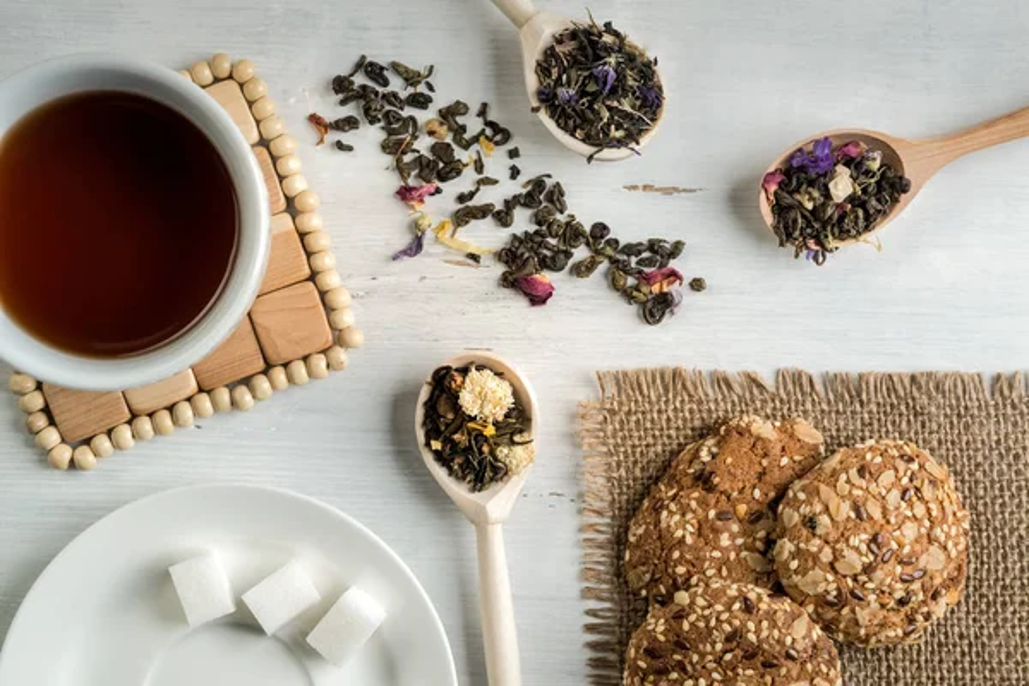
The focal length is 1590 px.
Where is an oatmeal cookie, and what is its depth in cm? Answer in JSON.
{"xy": [873, 542], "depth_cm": 46.4}
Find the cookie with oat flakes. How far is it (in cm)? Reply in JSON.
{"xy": [717, 506], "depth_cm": 47.4}
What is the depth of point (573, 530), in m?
0.493
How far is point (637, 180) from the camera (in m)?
0.493
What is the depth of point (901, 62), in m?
0.492
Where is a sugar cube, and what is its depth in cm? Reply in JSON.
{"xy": [347, 626], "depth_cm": 46.3}
